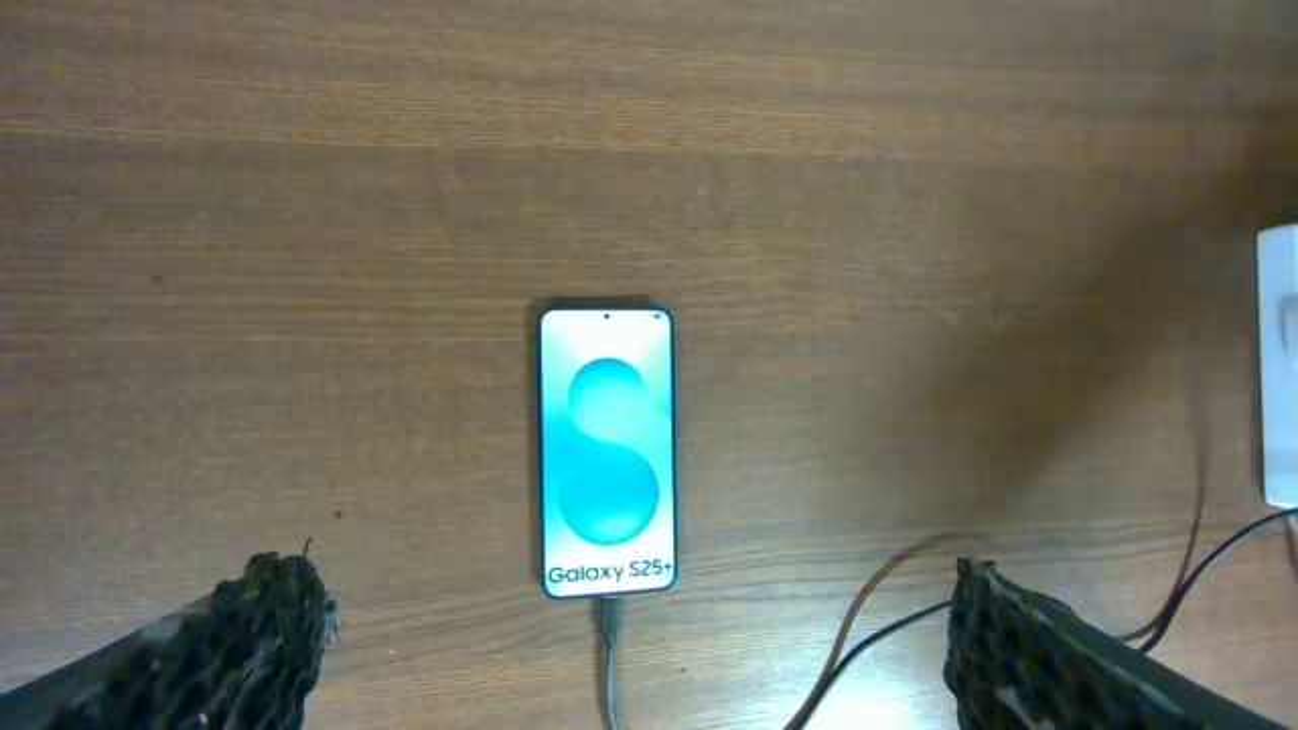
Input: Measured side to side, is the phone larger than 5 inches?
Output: No.
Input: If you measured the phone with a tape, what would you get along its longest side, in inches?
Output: 6.2
